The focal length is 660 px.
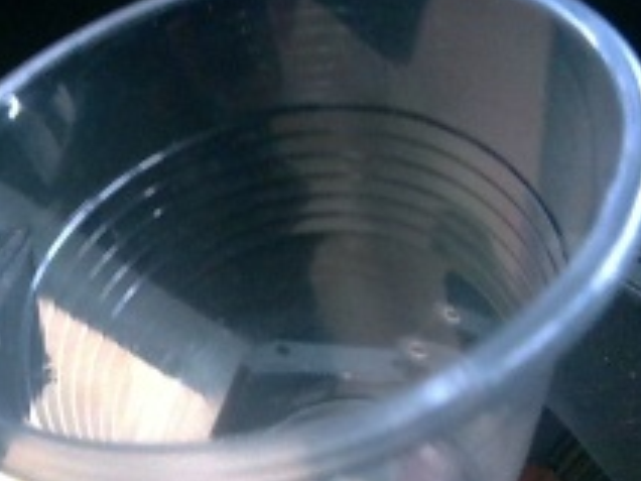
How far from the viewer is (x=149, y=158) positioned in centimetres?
10.3

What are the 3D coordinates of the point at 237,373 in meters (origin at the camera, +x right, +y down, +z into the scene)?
(-0.017, 0.027, 0.133)

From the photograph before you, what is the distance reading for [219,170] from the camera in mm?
109

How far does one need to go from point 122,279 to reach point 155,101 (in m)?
0.029

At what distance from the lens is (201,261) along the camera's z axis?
0.116 m

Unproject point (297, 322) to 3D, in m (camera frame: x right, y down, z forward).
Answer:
(-0.005, 0.017, 0.139)

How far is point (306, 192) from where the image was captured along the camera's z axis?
11.4 cm

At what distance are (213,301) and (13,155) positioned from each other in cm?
4.7

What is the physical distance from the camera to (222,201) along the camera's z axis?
0.368ft

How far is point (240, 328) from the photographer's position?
0.134 metres

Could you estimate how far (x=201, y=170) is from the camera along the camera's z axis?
108 mm

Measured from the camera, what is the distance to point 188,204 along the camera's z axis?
0.360 ft

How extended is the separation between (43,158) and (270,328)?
6.3 centimetres

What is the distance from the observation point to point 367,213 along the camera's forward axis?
0.115m

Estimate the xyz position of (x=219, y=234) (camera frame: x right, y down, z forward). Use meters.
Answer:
(-0.018, -0.001, 0.115)

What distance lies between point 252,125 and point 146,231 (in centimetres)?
2.5
